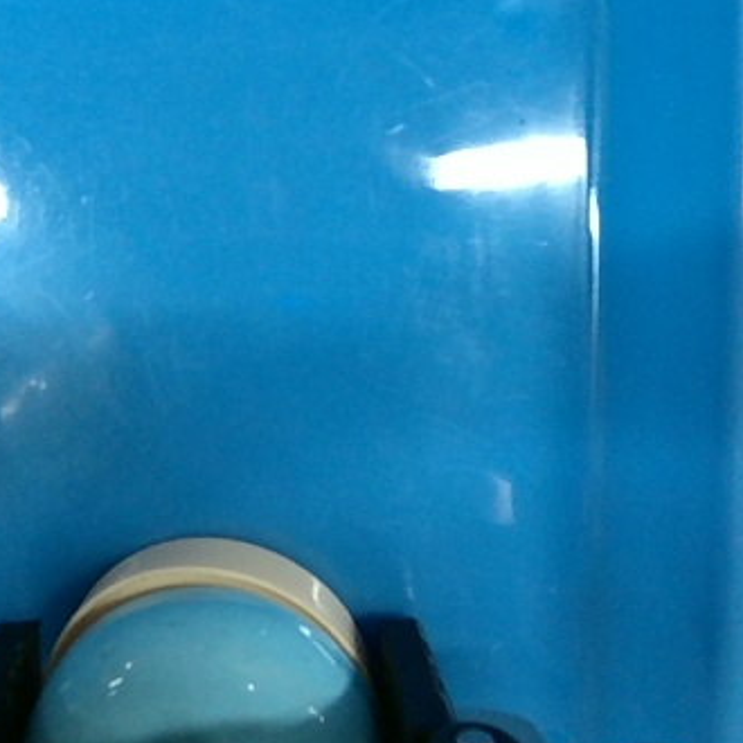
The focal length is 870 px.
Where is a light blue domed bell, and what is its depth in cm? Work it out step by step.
Position in the image: (210, 719)
Edge pixels: (37, 706), (374, 706)
Apparent span = 374 − 37 = 337 px
Real span ≈ 5.2 cm
Depth = focal length × real span ÷ apparent span = 870 × 5.2 ÷ 337 = 13.4 cm
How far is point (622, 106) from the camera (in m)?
0.140
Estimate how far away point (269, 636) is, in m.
0.133
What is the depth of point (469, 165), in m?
0.146
